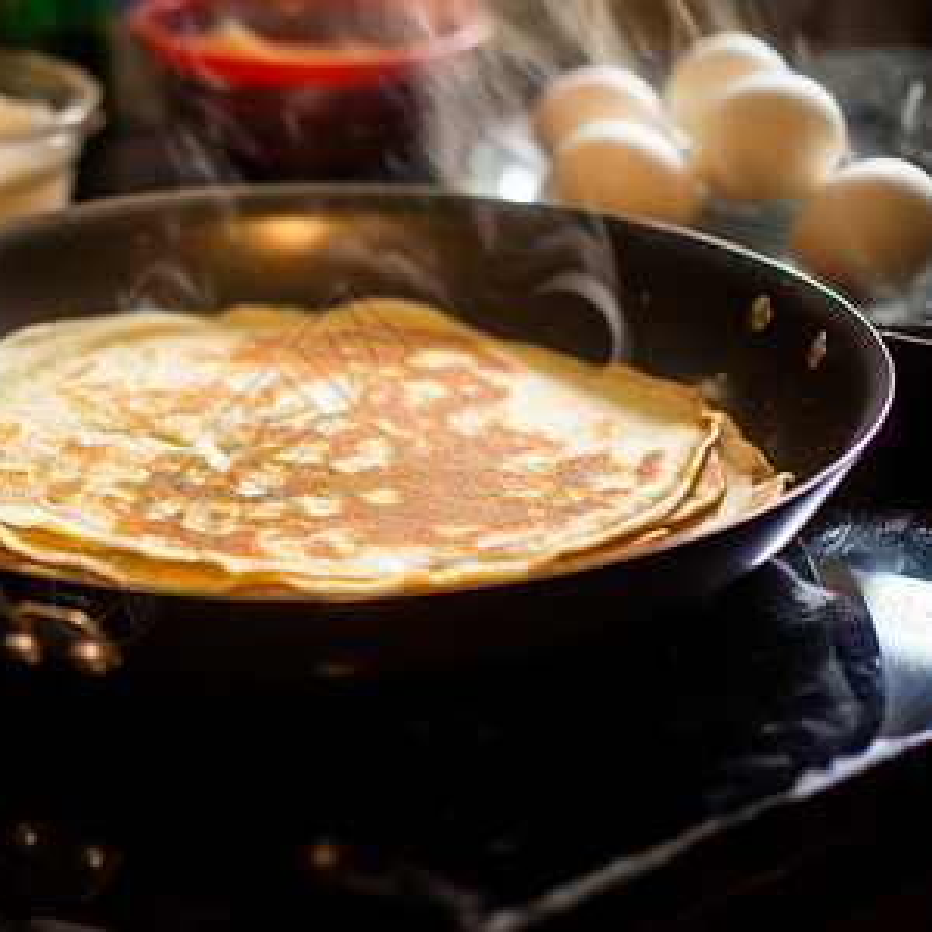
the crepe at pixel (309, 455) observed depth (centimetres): 59.8
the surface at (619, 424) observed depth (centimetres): 61.9
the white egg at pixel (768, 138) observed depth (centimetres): 69.8
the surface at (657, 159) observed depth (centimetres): 71.2
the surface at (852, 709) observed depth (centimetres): 51.9
